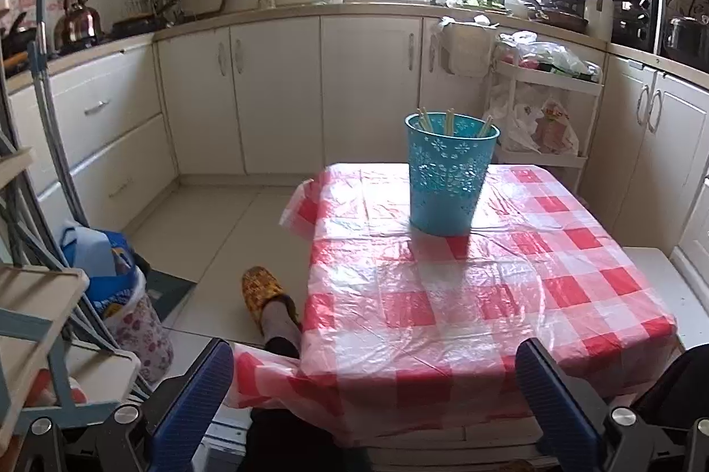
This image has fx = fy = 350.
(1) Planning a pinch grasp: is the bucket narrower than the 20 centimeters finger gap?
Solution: yes
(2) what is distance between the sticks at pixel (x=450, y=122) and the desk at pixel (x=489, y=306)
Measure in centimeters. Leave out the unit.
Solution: 29.3
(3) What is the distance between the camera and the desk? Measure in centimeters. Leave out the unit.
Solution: 40.3
